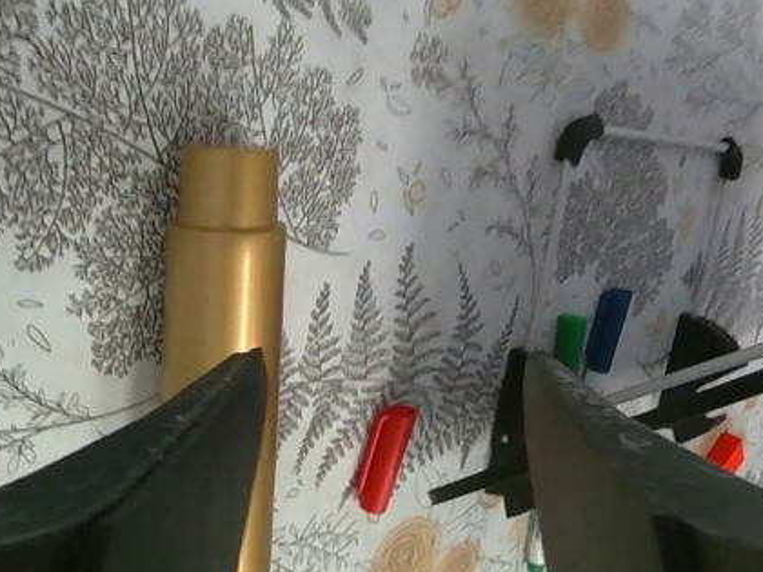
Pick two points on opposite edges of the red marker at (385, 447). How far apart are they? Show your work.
Physical span ≈ 4.3 cm
Endpoints: (365, 511), (400, 404)
Span in the image = sqrt((400 - 365)^2 + (511 - 404)^2) = 113 px
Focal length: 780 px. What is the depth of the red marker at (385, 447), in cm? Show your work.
Depth = focal length * physical span / span in the image = 780 * 4.3 / 113 = 29.7 cm
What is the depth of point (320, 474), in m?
0.28
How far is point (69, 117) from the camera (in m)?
0.19
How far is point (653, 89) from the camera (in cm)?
35.3
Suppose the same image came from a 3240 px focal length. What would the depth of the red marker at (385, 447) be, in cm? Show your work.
Depth = focal length * physical span / span in the image = 3240 * 4.3 / 113 = 123.3 cm
